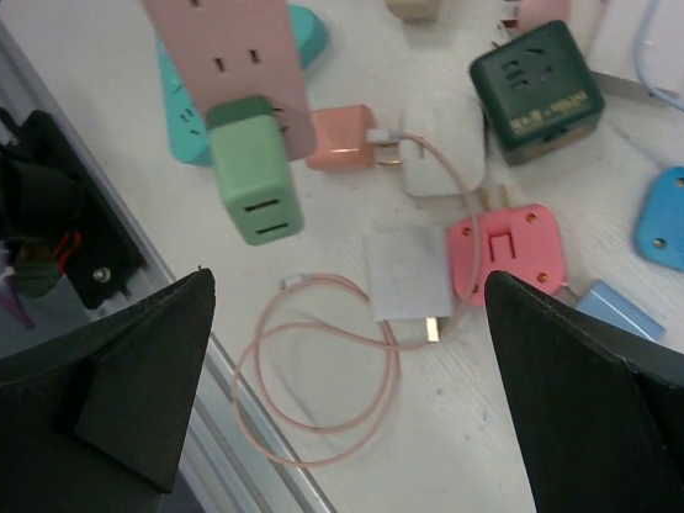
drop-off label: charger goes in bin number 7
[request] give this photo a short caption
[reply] assorted chargers on a white table
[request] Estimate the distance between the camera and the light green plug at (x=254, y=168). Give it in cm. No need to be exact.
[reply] The depth is 16cm.
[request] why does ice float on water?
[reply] ice is less dense than liquid water because its molecules spread out as it freezes.
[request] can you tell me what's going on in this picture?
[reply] a bunch of colorful chargers, plug adapters and a looped cable are spread out on a white surface, with black gripper fingers in the foreground.
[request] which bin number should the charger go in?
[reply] bin 7
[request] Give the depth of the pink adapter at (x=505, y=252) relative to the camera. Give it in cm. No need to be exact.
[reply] Looks like 29cm.
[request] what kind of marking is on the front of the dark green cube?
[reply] gold-colored lettering
